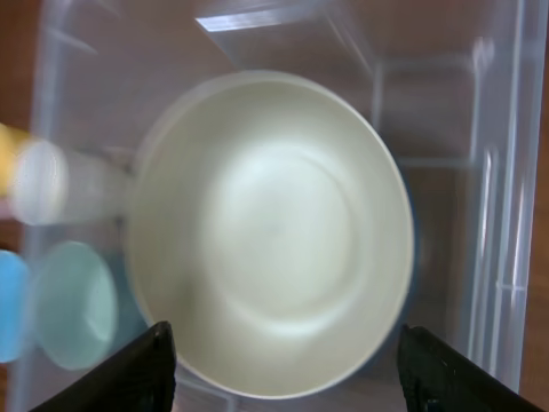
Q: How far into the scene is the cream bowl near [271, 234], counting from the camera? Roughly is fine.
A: ~29 centimetres.
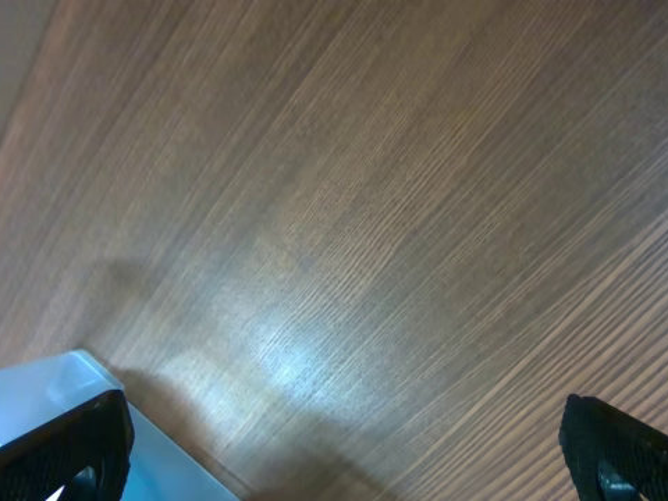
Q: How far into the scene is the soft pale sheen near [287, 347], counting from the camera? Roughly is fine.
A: ~38 centimetres.
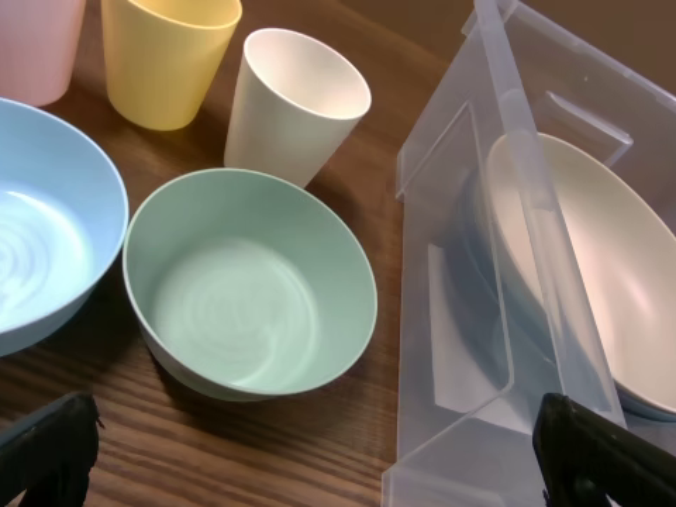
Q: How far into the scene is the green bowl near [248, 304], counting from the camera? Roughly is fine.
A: ~24 centimetres.
